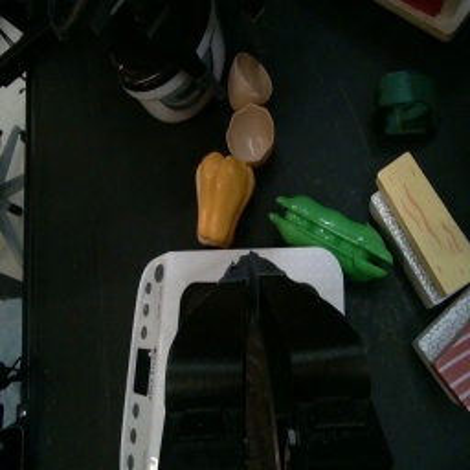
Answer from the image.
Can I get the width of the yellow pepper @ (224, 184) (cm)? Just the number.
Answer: 4.1
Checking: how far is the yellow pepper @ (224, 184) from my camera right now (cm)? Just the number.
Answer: 23.2
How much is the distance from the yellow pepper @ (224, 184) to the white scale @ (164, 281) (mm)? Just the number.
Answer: 82
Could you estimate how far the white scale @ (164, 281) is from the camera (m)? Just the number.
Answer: 0.247
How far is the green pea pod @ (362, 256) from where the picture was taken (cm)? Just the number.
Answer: 20.4
